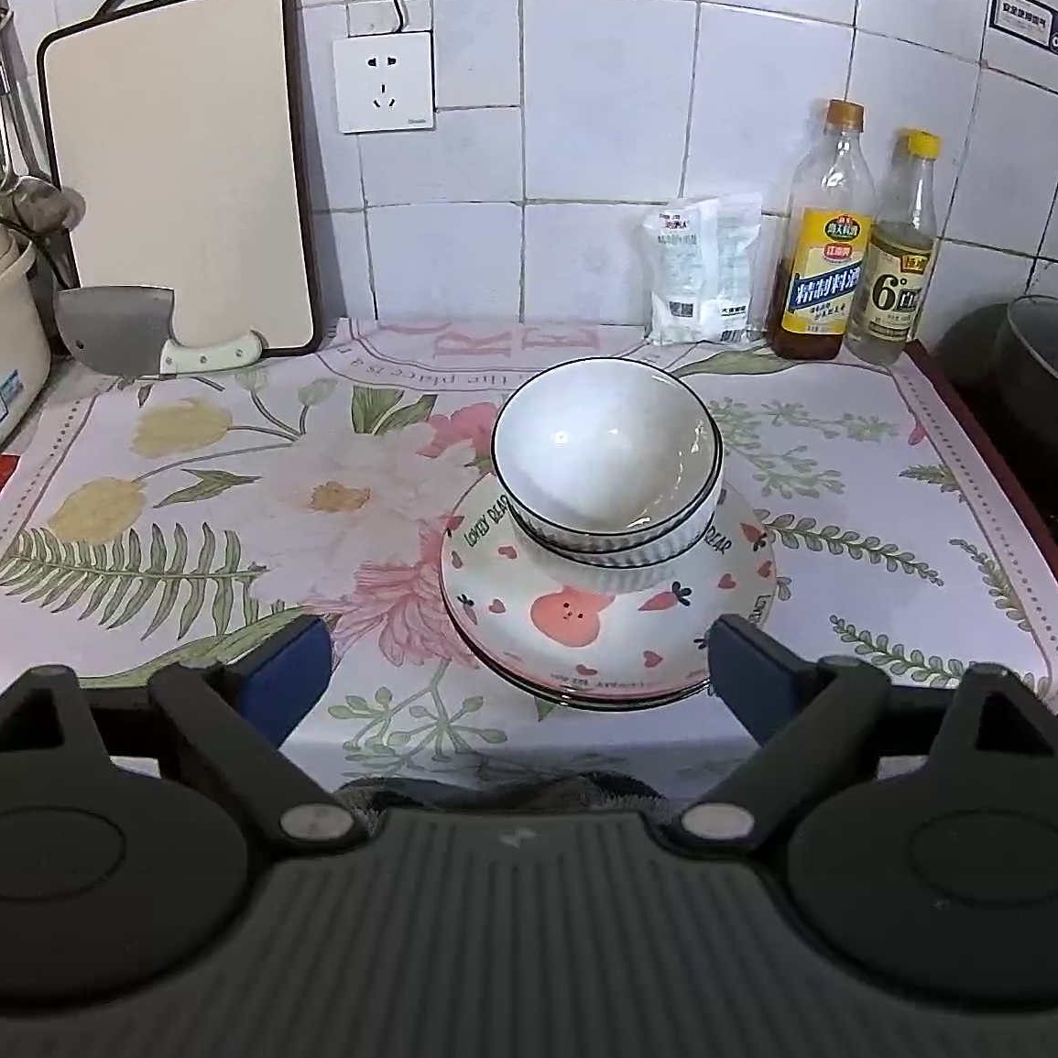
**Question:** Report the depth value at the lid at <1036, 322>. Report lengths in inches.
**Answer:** 21.8 inches

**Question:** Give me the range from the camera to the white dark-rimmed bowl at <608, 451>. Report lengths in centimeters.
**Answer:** 41.4 centimeters

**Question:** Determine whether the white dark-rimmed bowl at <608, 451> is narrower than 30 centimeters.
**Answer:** Yes

